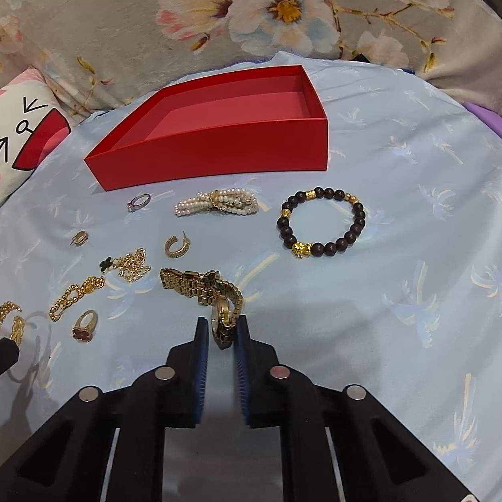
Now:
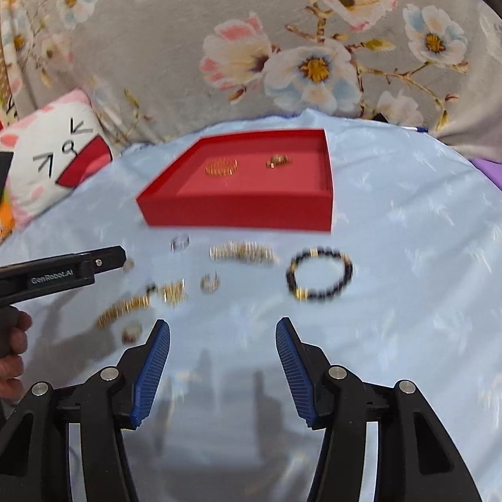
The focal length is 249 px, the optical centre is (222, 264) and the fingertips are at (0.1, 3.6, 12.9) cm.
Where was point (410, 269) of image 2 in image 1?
[430, 211]
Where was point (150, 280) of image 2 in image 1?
[104, 255]
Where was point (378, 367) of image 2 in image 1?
[418, 340]
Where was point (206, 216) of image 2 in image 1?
[168, 166]
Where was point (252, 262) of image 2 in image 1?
[231, 212]
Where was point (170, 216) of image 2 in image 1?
[125, 173]
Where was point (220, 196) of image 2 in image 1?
[183, 135]
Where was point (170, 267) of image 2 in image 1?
[128, 233]
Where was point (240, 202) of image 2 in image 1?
[207, 141]
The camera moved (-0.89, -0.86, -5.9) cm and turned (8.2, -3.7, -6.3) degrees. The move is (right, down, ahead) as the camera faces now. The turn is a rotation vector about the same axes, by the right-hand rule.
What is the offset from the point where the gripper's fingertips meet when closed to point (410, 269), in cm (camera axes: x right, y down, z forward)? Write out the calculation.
Same point in image 1: (430, 211)
Lens distortion: too large to triangulate
Depth ≈ 19.1 cm
Right of the camera ≈ 18.2 cm
Down from the camera ≈ 0.5 cm
From the fingertips = (right, down, depth) - fingertips = (18.2, 0.5, 19.1) - (0.1, 3.6, 12.9) = (18.1, -3.1, 6.2) cm
Between the fingers? no
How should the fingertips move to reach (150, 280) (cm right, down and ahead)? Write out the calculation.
Same point in image 1: (104, 255)
Lens distortion: too large to triangulate
Depth ≈ 25.7 cm
Right of the camera ≈ -7.8 cm
Down from the camera ≈ 1.7 cm
From the fingertips = (right, down, depth) - fingertips = (-7.8, 1.7, 25.7) - (0.1, 3.6, 12.9) = (-7.9, -1.9, 12.8) cm
Between the fingers? no
